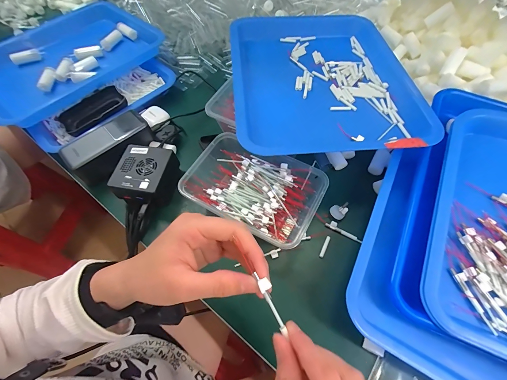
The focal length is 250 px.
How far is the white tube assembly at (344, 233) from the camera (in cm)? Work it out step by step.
Endpoints: (325, 222), (361, 240)
True size ~ 5.5 cm
Size in pixels = sqrt((361 - 325)**2 + (240 - 222)**2) = 40 px
Distance from the camera = focal length * true size / size in pixels = 250 * 5.5 / 40 = 34.4 cm
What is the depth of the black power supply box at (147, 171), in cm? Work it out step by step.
Endpoints: (110, 175), (180, 175)
True size ~ 10.3 cm
Size in pixels = 180 - 110 = 70 px
Distance from the camera = focal length * true size / size in pixels = 250 * 10.3 / 70 = 36.8 cm
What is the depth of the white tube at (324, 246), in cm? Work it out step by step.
Endpoints: (329, 236), (320, 257)
True size ~ 3.1 cm
Size in pixels = sqrt((329 - 320)**2 + (257 - 236)**2) = 23 px
Distance from the camera = focal length * true size / size in pixels = 250 * 3.1 / 23 = 33.7 cm
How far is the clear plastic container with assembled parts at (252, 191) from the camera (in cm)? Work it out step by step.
Endpoints: (196, 159), (314, 215)
True size ~ 17.9 cm
Size in pixels = sqrt((314 - 196)**2 + (215 - 159)**2) = 131 px
Distance from the camera = focal length * true size / size in pixels = 250 * 17.9 / 131 = 34.2 cm
